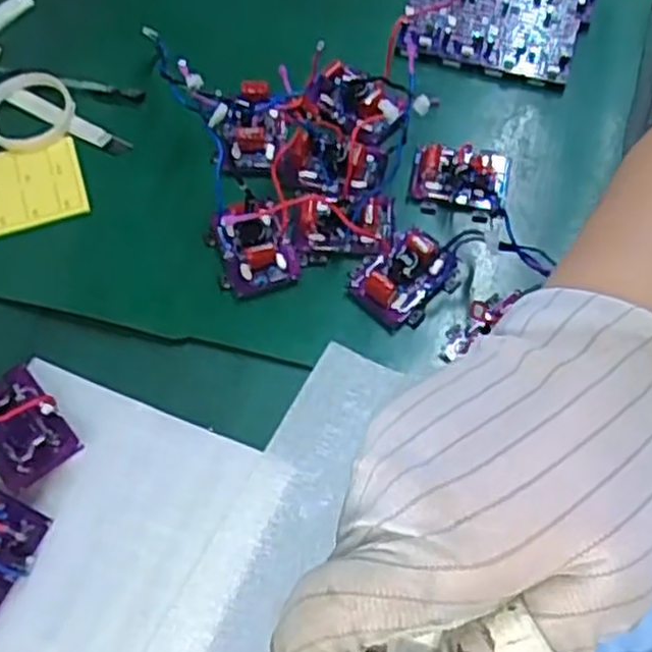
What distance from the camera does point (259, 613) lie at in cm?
63.0

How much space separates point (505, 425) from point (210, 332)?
572 millimetres

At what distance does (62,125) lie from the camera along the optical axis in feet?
2.869

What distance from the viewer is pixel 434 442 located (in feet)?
0.678

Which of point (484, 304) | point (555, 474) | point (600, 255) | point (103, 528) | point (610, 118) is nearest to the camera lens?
point (555, 474)

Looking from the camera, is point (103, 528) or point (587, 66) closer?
point (103, 528)

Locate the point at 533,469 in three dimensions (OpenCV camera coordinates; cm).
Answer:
(5.1, 3.5, 19.0)

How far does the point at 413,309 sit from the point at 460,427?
55.4cm

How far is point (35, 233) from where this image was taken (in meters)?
0.814

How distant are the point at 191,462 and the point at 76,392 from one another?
0.397 ft

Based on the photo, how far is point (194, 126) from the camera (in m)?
0.848

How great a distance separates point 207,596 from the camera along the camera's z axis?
2.075 ft

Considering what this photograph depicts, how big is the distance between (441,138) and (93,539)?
527 millimetres

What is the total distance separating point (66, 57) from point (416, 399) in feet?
2.860

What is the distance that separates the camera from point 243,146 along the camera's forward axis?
32.93 inches

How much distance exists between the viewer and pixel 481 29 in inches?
34.69

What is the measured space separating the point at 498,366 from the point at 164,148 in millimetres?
692

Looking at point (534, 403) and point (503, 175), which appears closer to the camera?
point (534, 403)

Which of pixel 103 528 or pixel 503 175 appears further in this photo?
pixel 503 175

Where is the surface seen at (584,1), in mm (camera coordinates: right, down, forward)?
(294, -366, 902)

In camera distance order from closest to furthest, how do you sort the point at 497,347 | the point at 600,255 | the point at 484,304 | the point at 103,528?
the point at 497,347, the point at 600,255, the point at 103,528, the point at 484,304

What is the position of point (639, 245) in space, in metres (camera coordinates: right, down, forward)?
(0.124, -0.032, 0.308)

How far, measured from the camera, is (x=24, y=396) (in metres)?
0.699
